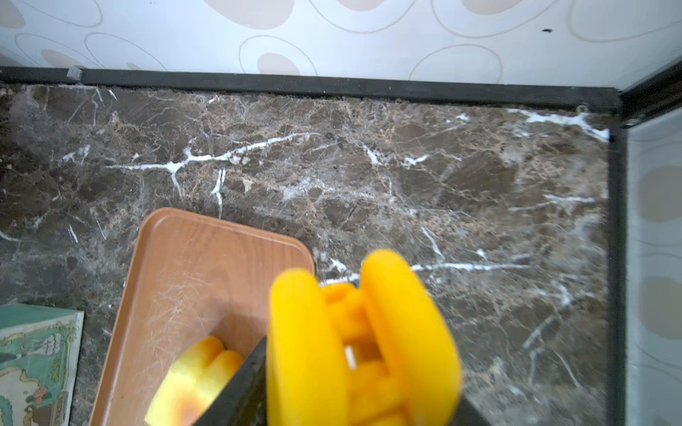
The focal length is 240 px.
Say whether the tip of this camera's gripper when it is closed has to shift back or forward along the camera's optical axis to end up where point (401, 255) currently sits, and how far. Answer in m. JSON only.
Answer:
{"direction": "forward", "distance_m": 0.169}

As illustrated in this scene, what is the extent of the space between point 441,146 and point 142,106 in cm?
39.2

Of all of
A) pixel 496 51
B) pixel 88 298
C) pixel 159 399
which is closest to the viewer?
pixel 159 399

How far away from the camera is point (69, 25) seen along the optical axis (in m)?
0.29

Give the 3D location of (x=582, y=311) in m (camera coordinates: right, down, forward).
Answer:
(0.243, 0.094, 0.239)

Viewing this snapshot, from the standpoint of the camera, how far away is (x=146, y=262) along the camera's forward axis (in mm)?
295

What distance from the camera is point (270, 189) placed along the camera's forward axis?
11.43 inches

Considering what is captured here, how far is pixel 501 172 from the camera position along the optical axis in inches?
10.26

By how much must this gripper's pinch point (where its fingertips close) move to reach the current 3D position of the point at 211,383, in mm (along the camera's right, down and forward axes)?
(-121, 99, 127)

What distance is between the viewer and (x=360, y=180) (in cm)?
27.8

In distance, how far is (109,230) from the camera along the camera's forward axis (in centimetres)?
31.0

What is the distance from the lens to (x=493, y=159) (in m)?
0.26

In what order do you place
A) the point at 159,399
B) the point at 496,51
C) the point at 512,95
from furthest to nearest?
the point at 512,95, the point at 496,51, the point at 159,399

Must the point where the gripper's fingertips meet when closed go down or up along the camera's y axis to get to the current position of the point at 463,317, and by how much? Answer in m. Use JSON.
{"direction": "down", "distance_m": 0.053}

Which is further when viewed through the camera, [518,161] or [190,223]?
[190,223]

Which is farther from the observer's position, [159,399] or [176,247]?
[176,247]

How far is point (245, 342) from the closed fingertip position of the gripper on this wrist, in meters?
0.23

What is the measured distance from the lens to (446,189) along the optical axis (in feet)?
0.87

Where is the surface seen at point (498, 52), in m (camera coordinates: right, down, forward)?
(0.166, -0.156, 0.249)

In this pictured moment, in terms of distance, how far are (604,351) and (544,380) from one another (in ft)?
0.21

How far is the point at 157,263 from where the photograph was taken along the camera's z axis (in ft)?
0.96

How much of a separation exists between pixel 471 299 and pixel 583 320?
10.7 cm

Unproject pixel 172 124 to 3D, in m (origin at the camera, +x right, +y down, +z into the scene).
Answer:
(-0.221, -0.107, 0.315)

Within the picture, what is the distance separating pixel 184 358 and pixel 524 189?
15.21 inches

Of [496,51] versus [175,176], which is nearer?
[496,51]

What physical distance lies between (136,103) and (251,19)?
0.664 feet

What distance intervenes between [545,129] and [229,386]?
34.5 cm
